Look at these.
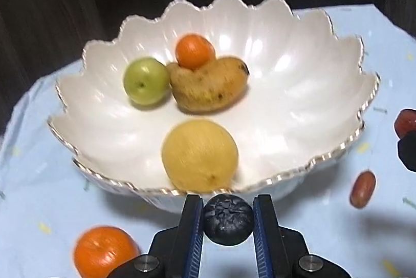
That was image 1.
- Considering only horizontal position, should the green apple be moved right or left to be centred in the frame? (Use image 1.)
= right
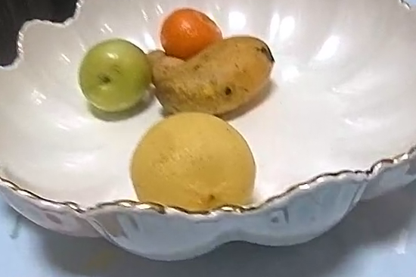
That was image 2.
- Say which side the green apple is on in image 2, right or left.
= left
